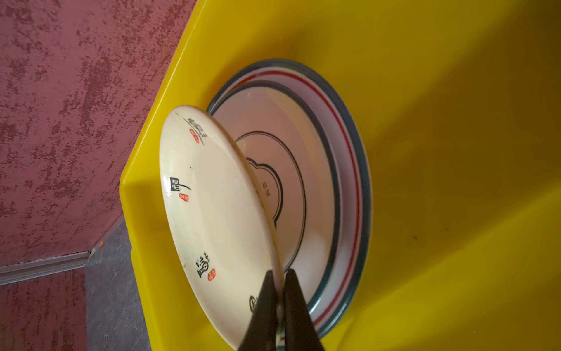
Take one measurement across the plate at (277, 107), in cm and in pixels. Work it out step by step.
Actual size: about 15.3 cm
Opposite edges: (254, 63), (359, 279)
Size in the image = sqrt((359 - 254)^2 + (279 - 63)^2) = 240 px
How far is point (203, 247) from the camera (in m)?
0.164
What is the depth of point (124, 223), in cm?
45.4
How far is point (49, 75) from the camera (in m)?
0.197
